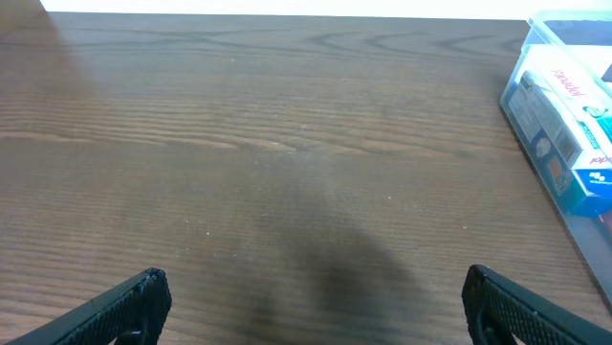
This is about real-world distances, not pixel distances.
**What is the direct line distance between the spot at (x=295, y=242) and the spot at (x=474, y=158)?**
200 mm

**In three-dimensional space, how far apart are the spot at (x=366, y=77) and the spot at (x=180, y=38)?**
311 mm

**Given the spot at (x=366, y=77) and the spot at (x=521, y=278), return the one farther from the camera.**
the spot at (x=366, y=77)

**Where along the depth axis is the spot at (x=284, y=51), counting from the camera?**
466 mm

